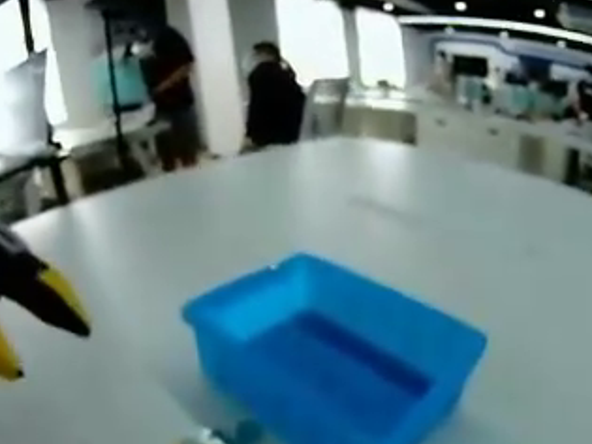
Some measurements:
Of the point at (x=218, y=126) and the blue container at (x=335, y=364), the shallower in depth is the blue container at (x=335, y=364).
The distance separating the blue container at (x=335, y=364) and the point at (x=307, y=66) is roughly 5270 mm.
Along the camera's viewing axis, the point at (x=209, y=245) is 494 mm out.
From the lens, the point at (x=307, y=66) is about 5072 mm away.
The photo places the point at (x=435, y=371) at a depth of 249 mm.
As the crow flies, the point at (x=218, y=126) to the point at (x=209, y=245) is 3881 mm.
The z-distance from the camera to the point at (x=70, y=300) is 199 mm.
